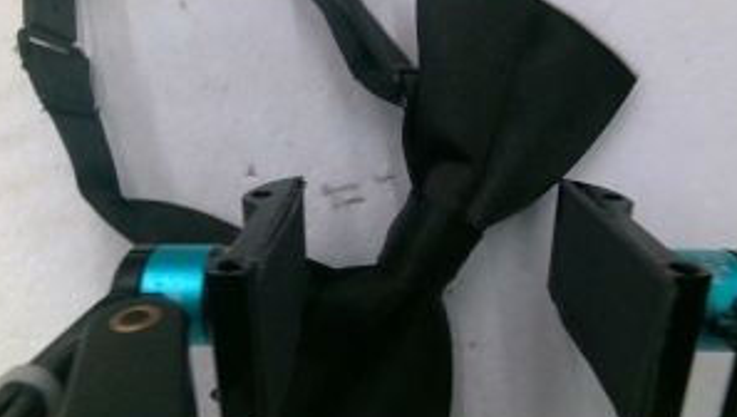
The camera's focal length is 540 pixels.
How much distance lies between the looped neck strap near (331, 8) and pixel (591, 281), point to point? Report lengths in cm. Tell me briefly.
Roughly 7.3 cm.
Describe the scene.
A black bow tie with an adjustable strap lies on a white, slightly marked surface. Two dark gripper jaws with shiny teal-blue parts reach in from the left and right, on either side of the tie.
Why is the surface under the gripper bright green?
It isn't green; it's white.
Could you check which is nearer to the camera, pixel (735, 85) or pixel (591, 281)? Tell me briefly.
Pixel (591, 281) is closer.
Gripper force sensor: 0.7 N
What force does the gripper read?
The gripper force sensor reads 0.7 N.
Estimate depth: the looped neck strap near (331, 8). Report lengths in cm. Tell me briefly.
Maybe 11.1 cm.
